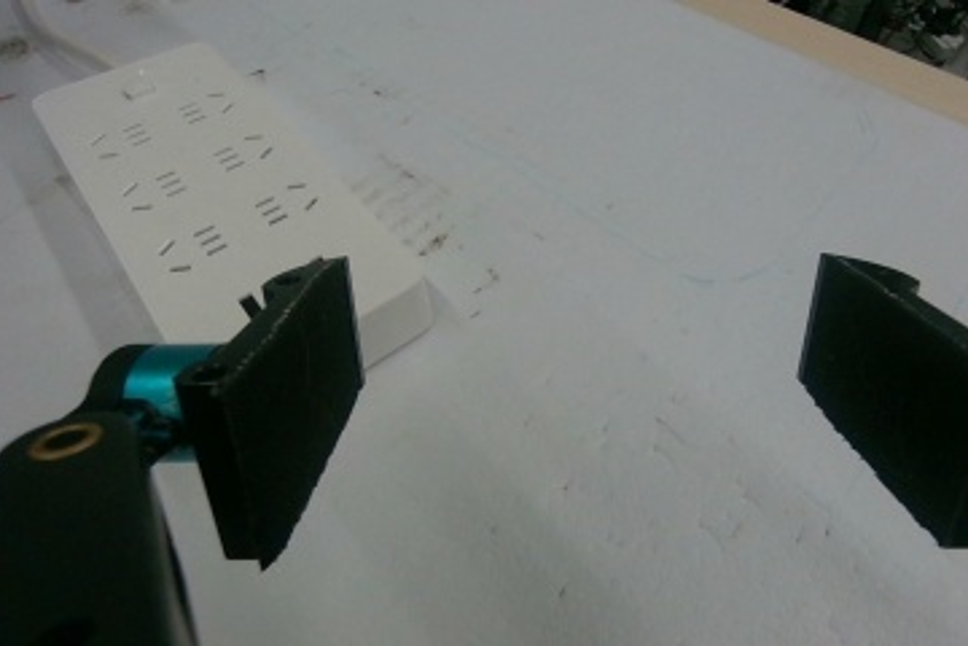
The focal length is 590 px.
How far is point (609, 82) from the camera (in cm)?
33.8
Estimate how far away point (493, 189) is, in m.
0.283
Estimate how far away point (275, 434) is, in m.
0.079
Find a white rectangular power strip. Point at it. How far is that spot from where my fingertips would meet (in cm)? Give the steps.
Where the fingertips would meet: pixel (580, 356), depth ≈ 11.2 cm
White rectangular power strip: pixel (219, 203), depth ≈ 23.5 cm
Forward = object depth − fingertip depth = 23.5 − 11.2 = 12.3 cm
Right of the fingertips ≈ -13.6 cm
Down from the fingertips ≈ -5.5 cm
Distance = √(forward² + right² + down²) = √(12.3² + (-13.6)² + (-5.5)²) = 19.1 cm
